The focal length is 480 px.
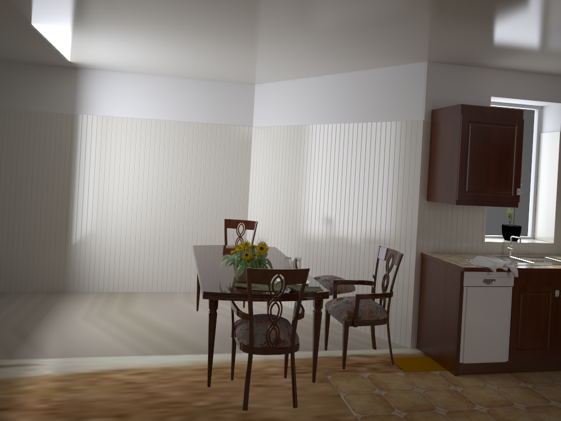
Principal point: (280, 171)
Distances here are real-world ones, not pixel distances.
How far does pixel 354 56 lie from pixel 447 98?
0.89 m

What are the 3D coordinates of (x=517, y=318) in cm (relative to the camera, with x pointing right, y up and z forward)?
(181, -112, 369)

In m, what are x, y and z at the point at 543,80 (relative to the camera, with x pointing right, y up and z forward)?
(2.38, 0.82, 4.38)

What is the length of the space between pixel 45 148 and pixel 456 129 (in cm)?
417

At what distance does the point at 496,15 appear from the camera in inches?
114

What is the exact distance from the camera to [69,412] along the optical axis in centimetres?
279

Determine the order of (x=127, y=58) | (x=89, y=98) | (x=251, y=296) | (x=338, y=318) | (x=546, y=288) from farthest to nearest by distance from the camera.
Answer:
(x=89, y=98), (x=127, y=58), (x=546, y=288), (x=338, y=318), (x=251, y=296)

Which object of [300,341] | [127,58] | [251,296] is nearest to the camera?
[251,296]

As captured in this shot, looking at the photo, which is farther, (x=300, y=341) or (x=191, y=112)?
(x=191, y=112)

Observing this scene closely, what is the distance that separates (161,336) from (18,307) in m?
1.64

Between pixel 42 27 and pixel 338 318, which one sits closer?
pixel 338 318

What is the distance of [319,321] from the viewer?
2.87m

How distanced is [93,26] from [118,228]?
98.7 inches

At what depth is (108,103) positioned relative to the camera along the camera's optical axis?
5.36 meters

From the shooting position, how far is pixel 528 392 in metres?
3.37

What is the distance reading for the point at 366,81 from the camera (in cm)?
458

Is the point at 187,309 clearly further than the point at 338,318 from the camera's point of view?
Yes

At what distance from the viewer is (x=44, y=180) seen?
5.23 meters

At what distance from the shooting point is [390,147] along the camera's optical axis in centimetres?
435

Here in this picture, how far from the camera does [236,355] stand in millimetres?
3771

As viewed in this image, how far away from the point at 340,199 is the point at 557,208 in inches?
77.8

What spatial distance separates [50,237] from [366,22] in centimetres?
406

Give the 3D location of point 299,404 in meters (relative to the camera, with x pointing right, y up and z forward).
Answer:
(0.12, -1.46, 3.03)
